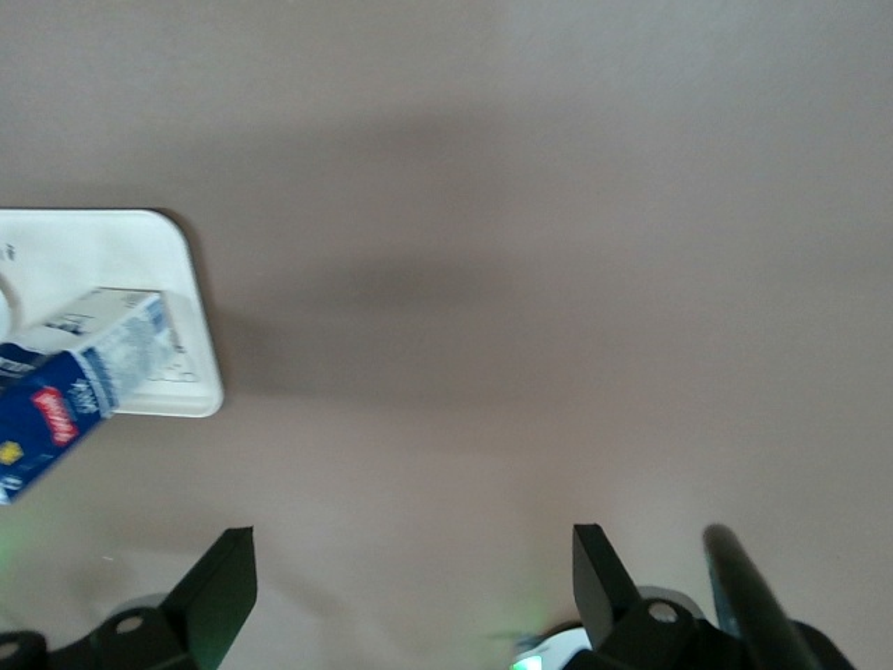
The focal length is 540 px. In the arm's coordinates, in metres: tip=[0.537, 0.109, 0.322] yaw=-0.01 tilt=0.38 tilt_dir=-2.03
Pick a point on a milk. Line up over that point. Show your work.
Milk: pixel (62, 391)
Going straight down, the gripper lands at: (498, 240)
Error right in the picture ≈ -0.316 m
Error up in the picture ≈ -0.088 m
Picture right, in the arm's axes = (cos(yaw), sin(yaw)) = (cos(-0.01), sin(-0.01)) = (1.000, -0.010)
Picture up, in the arm's axes = (-sin(yaw), cos(yaw)) = (0.010, 1.000)
Move = error right × picture right + error up × picture up = -0.316 × (1.000, -0.010) + (-0.088) × (0.010, 1.000) = (-0.317, -0.085) m
Goal = tip + move = (0.537, 0.109) + (-0.317, -0.085) = (0.220, 0.024) m
Distance to move = √((-0.317)² + (-0.085)²) = 0.328 m
Lined up before moving (within 0.02 m)? 0.328 ≥ 0.02, so no
